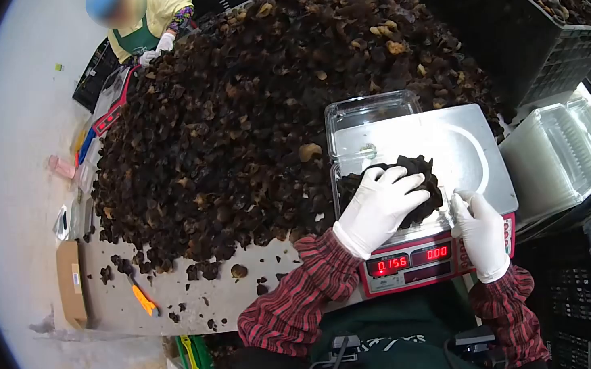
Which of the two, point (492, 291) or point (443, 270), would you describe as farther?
point (443, 270)

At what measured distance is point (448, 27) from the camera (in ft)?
1.62

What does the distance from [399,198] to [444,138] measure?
0.18 meters

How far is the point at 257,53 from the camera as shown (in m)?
0.50

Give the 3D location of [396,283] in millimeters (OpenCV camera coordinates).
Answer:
(169, 177, 384)

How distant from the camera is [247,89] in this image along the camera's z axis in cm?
53.6

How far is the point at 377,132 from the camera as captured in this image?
41.4 centimetres

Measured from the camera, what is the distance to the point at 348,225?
29.8cm

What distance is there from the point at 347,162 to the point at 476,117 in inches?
10.47

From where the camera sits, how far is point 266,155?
562mm

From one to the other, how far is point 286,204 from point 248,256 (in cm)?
15.6

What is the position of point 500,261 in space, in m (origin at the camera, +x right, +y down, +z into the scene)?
(0.251, 0.103, 0.221)

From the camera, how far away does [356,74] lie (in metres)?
0.47

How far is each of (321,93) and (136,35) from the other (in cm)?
129.2

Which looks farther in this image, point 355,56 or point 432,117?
point 355,56

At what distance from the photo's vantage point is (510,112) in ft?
1.37

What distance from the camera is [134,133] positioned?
57.0 cm

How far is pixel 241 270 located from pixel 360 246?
33.7 cm

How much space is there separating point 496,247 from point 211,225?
1.894 ft

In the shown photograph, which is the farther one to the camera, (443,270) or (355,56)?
(355,56)

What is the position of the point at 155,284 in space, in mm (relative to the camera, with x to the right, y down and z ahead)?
(-437, 292, 619)
